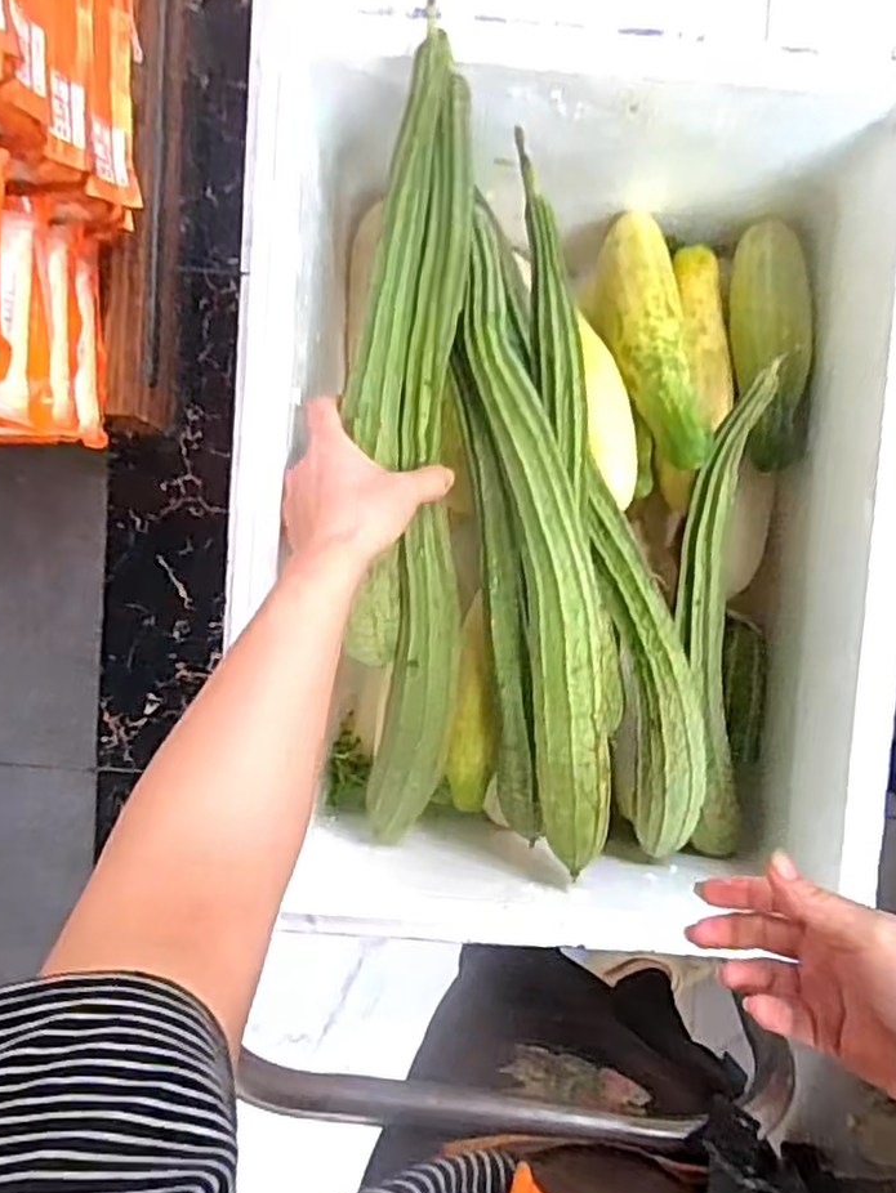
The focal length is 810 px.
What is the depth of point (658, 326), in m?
0.615
